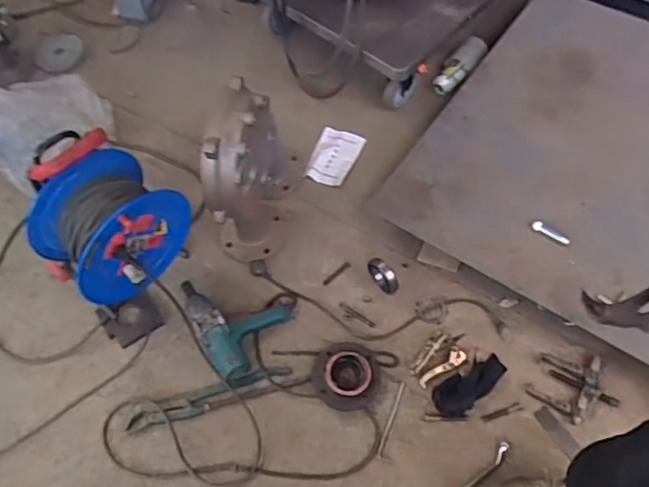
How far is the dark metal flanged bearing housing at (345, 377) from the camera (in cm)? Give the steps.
Edges: (345, 342), (345, 411)
Physical span ≈ 15.5 cm
Span in pixels = 411 - 342 = 69 px
Focal length ≈ 590 px
Depth = focal length · physical span / span in pixels = 590 · 15.5 / 69 = 132.5 cm
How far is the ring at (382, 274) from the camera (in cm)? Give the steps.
Edges: (369, 259), (397, 291)
Physical span ≈ 10.0 cm
Span in pixels = √((397 - 369)² + (291 - 259)²) = 43 px
Depth = focal length · physical span / span in pixels = 590 · 10.0 / 43 = 137.2 cm
